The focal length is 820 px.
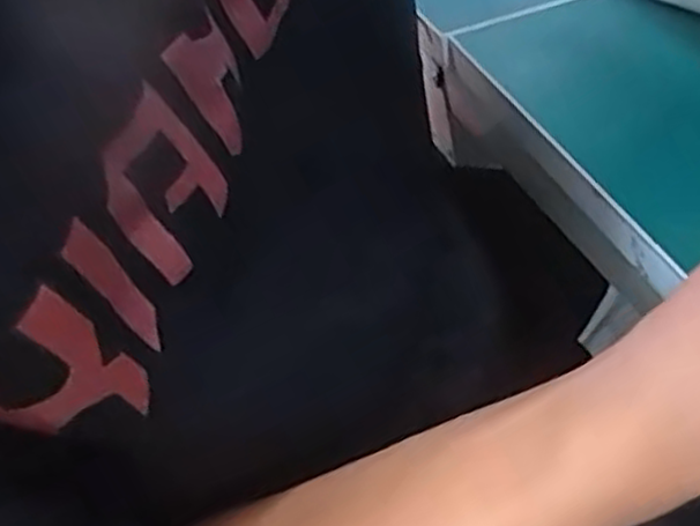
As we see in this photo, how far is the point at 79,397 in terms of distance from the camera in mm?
193

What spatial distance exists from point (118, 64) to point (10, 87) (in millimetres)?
29

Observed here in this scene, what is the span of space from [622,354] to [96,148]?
4.84 inches

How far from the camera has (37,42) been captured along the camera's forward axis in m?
0.186

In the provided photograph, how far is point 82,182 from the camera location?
0.640 feet

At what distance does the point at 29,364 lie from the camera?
0.598ft

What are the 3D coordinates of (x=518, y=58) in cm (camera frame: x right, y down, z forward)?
(8.9, -10.5, 42.8)

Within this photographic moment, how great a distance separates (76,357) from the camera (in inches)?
7.46

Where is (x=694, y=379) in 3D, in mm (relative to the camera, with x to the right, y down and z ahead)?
(71, 24, 157)

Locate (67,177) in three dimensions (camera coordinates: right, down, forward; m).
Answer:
(-0.056, -0.017, 0.191)

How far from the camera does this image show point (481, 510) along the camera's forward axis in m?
0.197

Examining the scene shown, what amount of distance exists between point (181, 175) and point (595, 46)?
0.884 ft

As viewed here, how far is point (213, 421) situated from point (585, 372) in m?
0.134

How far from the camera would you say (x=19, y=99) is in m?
0.183

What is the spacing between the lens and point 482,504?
197 millimetres

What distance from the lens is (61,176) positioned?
19.0 cm

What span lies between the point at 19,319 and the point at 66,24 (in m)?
0.061
